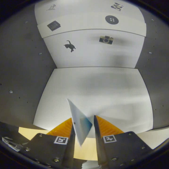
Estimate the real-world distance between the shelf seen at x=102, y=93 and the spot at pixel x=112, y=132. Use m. 0.124 m
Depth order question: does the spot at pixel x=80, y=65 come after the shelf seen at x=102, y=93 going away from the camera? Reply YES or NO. YES
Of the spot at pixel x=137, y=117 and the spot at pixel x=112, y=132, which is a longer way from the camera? the spot at pixel x=137, y=117
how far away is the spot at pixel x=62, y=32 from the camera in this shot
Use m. 0.177 m
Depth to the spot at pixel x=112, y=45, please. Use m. 0.207 m
